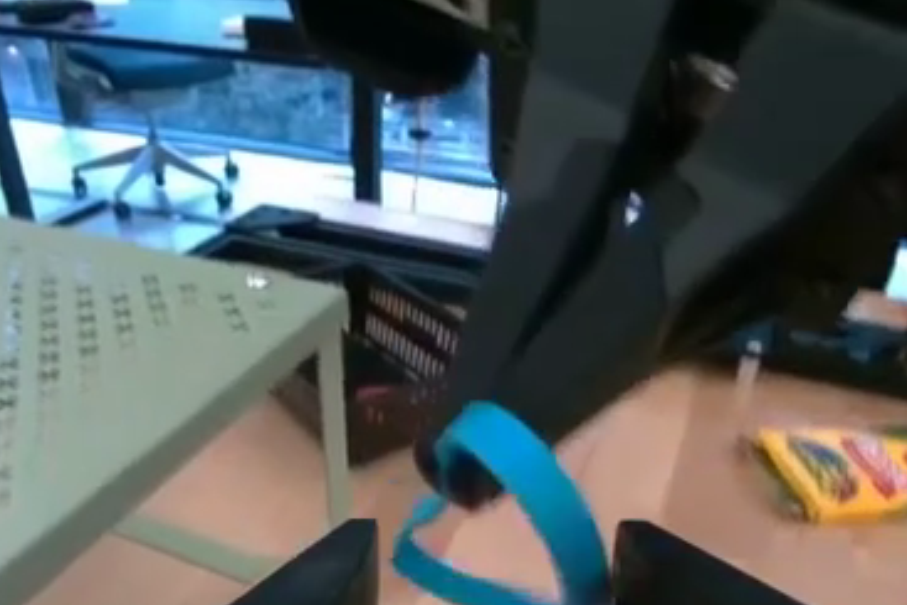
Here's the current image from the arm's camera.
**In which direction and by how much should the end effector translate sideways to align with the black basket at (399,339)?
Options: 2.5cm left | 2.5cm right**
2.5cm left

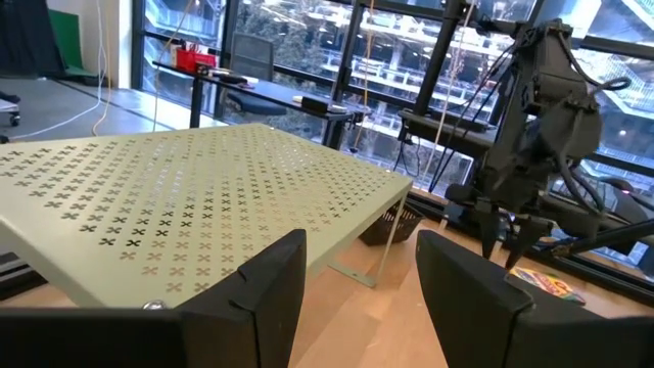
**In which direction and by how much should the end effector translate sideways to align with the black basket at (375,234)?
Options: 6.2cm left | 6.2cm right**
6.2cm right

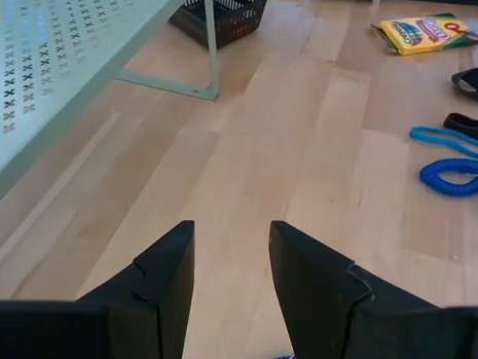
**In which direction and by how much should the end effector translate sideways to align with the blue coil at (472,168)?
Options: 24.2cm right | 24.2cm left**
24.2cm right

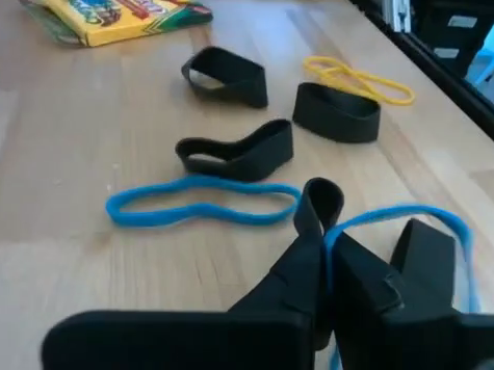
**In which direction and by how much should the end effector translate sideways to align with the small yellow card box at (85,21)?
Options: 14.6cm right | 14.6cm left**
14.6cm left

